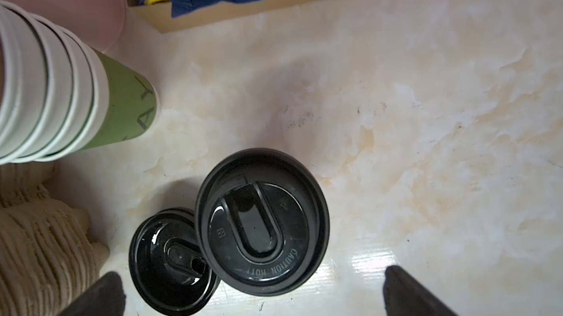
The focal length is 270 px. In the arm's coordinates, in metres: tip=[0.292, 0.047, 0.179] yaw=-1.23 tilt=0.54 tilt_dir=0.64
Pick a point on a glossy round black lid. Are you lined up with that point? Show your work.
Glossy round black lid: pixel (261, 223)
Going straight down, the gripper lands at: (275, 228)
Error right in the image ≈ -0.008 m
Error up in the image ≈ 0.003 m
Image right, in the arm's axes = (cos(yaw), sin(yaw)) = (cos(-1.23), sin(-1.23)) = (0.334, -0.942)
Image up, in the arm's axes = (-sin(yaw), cos(yaw)) = (0.942, 0.334)
Move = error right × image right + error up × image up = -0.008 × (0.334, -0.942) + 0.003 × (0.942, 0.334) = (0.000, 0.009) m
Goal = tip + move = (0.292, 0.047) + (0.000, 0.009) = (0.292, 0.056) m
Length of the move = √(0.000² + 0.009²) = 0.009 m
Lined up (within 0.02 m)? 0.009 < 0.02, so yes
